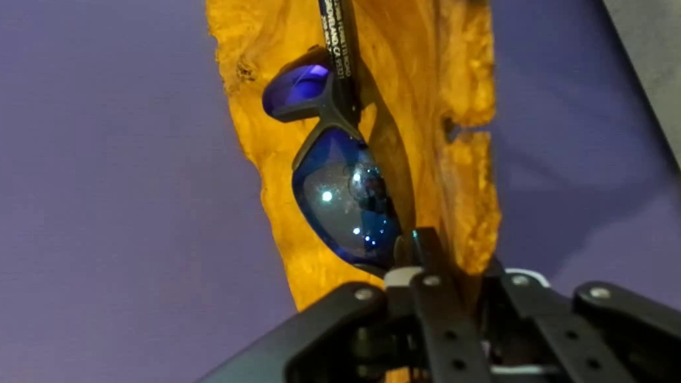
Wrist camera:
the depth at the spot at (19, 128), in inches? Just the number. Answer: 16.5
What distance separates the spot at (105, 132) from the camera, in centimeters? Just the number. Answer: 41.8
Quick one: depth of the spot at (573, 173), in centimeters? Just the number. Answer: 47.8
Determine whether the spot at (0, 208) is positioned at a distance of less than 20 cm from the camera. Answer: no
